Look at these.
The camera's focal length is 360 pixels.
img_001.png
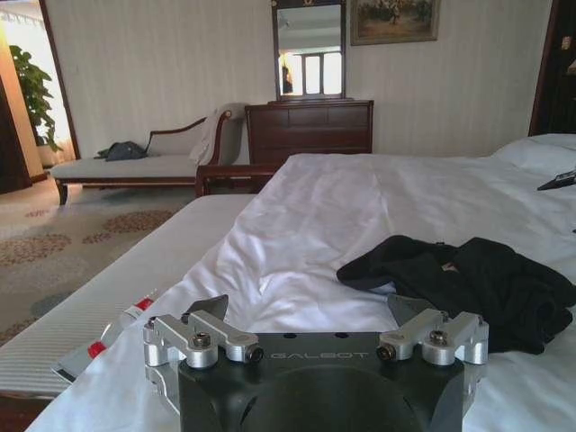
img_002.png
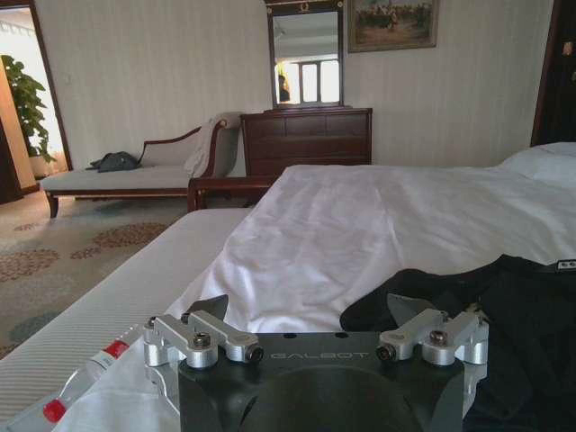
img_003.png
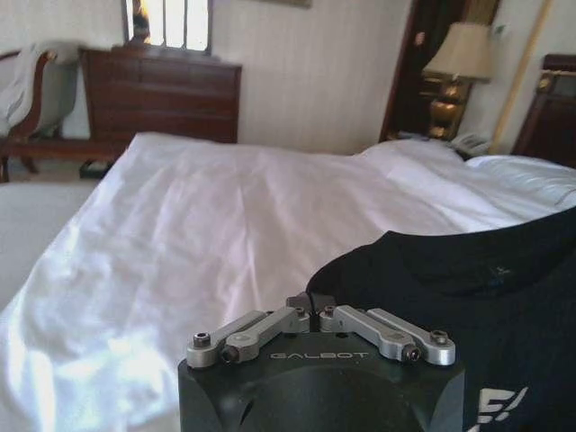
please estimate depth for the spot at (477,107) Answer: Estimated at 2.43 meters.
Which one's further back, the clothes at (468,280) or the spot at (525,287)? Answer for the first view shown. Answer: The clothes at (468,280) is the more distant one.
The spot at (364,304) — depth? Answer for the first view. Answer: Roughly 0.53 meters.
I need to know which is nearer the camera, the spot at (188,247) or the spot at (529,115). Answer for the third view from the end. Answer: That's the spot at (188,247).
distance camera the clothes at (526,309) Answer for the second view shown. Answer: Approximately 0.40 meters.
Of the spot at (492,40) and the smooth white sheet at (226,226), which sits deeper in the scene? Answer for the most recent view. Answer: The spot at (492,40), by depth.
